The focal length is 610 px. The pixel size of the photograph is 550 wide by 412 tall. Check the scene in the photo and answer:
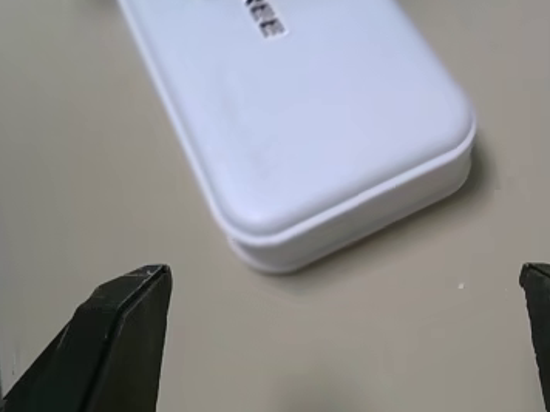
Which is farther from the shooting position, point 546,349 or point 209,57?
point 209,57

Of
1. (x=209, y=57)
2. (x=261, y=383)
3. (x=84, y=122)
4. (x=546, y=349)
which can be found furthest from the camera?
(x=84, y=122)

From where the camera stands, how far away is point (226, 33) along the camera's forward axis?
213 mm

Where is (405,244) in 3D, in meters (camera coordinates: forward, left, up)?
(0.192, -0.042, -0.012)

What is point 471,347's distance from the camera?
0.172m

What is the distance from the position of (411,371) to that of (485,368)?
0.021m

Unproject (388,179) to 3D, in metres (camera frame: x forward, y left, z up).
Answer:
(0.184, -0.034, 0.008)

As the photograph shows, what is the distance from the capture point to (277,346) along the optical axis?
183mm

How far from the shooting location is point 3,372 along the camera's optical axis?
0.196 m

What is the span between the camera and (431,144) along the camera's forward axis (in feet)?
0.603

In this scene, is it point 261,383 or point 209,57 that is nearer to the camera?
point 261,383

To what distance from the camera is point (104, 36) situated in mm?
259

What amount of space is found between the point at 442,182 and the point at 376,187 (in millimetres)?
23

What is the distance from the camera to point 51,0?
0.274m

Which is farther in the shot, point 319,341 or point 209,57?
point 209,57

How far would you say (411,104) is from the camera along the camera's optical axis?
0.624ft

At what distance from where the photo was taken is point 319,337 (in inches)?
7.15

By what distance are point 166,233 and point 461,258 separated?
9.8 centimetres

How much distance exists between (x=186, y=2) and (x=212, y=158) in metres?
0.067

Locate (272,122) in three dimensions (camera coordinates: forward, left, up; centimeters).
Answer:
(19.3, 0.1, 2.6)

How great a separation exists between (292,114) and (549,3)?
112mm

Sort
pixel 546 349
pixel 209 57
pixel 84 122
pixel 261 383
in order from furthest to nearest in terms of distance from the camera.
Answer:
pixel 84 122, pixel 209 57, pixel 261 383, pixel 546 349

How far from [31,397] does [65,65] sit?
0.200 m
